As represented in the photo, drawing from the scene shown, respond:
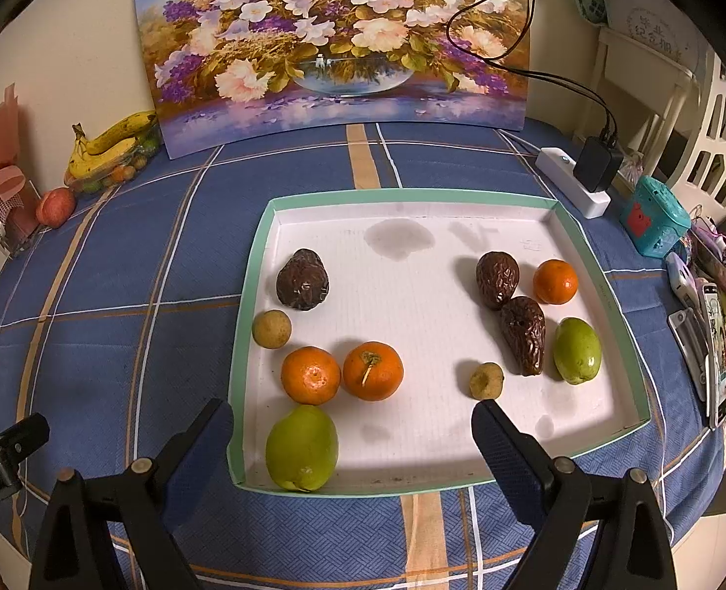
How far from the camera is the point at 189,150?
0.390 meters

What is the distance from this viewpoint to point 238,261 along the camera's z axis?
0.257 m

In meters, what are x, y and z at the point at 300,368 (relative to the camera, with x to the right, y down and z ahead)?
(-0.036, 0.043, 0.169)

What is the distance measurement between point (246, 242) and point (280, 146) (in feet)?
0.613

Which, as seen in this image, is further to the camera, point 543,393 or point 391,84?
point 391,84

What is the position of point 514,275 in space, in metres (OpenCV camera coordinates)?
(0.115, -0.017, 0.209)

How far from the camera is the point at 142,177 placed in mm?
375

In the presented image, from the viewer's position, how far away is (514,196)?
0.864 ft

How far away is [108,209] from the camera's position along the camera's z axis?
1.098ft

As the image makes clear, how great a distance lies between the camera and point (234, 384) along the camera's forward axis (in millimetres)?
168

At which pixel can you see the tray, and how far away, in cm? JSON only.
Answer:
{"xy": [253, 294], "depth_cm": 21.1}

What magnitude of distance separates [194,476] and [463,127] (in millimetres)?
512

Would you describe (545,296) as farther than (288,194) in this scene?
No

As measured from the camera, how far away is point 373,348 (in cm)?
17.6

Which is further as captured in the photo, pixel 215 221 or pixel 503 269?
pixel 215 221

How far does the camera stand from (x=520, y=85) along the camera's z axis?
1.171ft

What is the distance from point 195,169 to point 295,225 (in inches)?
8.74

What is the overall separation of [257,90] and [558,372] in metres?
0.493

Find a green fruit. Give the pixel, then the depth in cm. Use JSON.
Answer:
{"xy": [302, 448], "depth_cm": 13.9}
